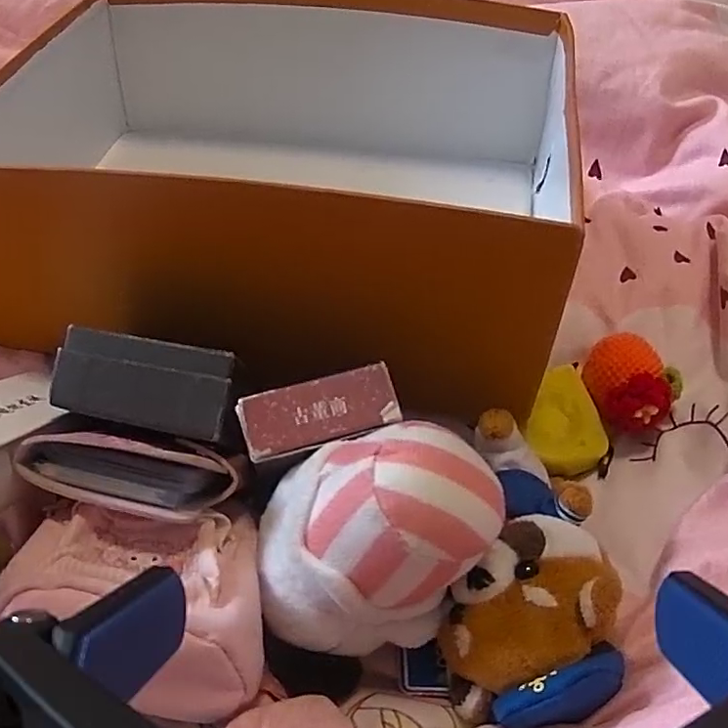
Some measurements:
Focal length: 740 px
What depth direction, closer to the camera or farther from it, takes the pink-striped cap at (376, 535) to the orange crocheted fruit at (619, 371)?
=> farther
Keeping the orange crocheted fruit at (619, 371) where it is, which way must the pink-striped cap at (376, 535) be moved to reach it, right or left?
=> right
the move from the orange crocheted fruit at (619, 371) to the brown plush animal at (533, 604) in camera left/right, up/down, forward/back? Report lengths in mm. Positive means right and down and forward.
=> -57, +82, -105
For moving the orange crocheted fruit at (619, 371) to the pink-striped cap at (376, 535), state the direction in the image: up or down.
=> down
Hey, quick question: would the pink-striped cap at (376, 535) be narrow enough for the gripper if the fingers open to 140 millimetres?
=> yes
